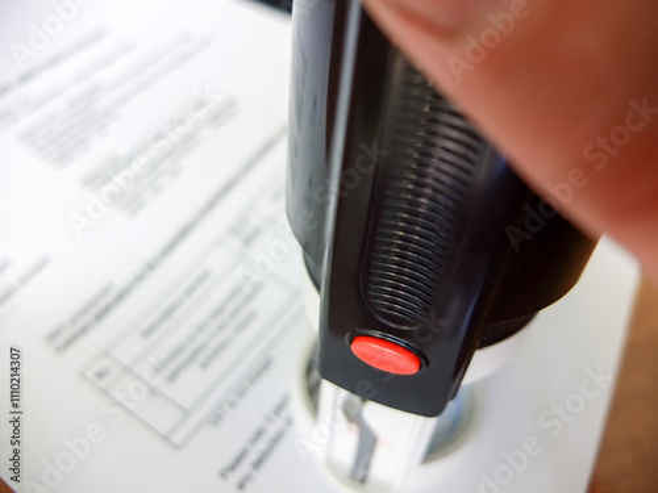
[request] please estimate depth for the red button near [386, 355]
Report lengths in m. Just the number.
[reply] 0.111
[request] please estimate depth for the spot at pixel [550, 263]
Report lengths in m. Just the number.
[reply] 0.107
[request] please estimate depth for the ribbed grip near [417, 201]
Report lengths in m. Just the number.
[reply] 0.097
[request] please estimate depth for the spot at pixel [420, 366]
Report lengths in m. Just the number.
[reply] 0.112
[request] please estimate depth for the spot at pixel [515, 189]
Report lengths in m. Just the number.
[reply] 0.093
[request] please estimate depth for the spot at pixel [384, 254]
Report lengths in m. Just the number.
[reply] 0.103
